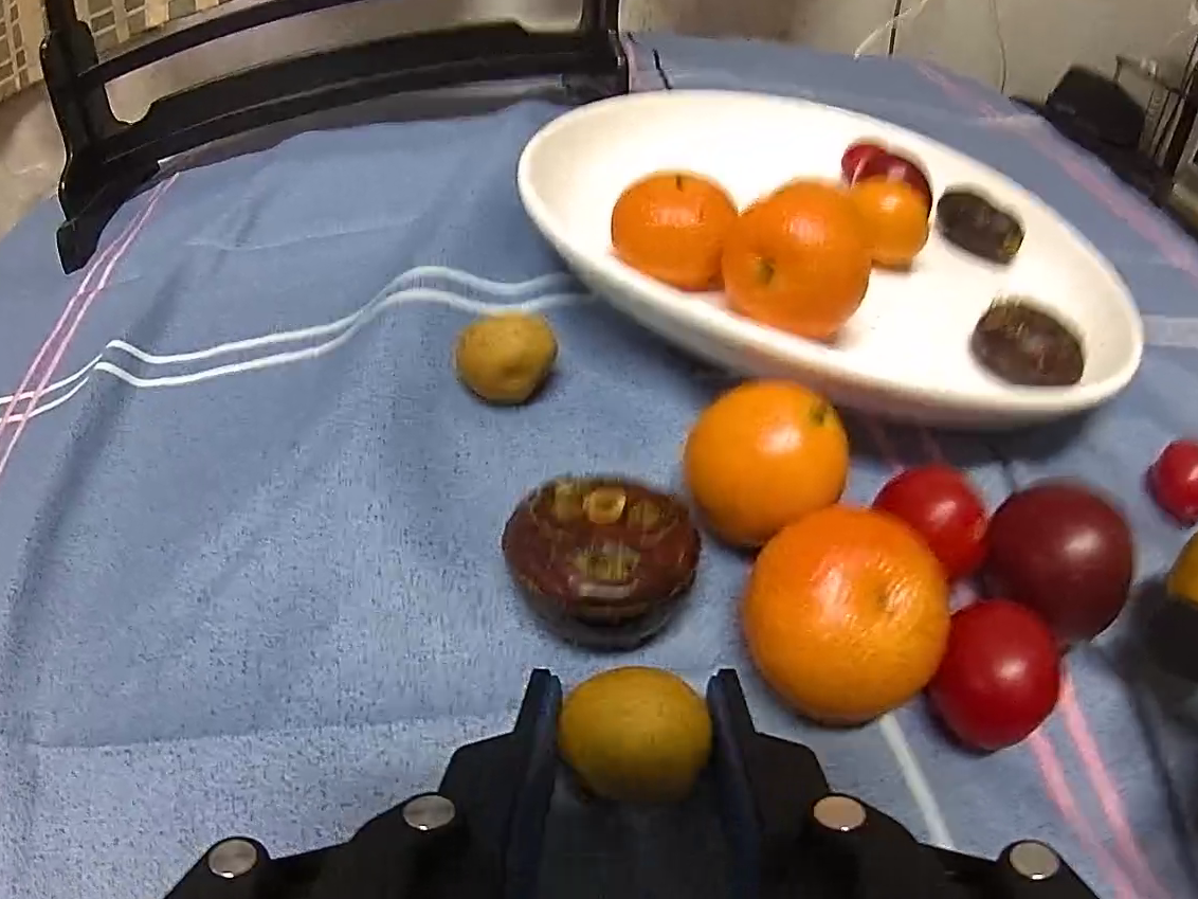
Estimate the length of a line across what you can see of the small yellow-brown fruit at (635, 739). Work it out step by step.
True size ≈ 2.4 cm
Opposite edges: (635, 666), (635, 803)
Size in pixels = 803 - 666 = 137 px
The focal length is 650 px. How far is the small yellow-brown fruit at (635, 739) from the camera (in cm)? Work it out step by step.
Distance = focal length · true size / size in pixels = 650 · 2.4 / 137 = 11.4 cm
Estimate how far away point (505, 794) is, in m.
0.084
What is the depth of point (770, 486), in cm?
13.4
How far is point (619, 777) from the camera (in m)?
0.105
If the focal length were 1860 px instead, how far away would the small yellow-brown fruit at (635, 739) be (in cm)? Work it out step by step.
Distance = focal length · true size / size in pixels = 1860 · 2.4 / 137 = 32.6 cm
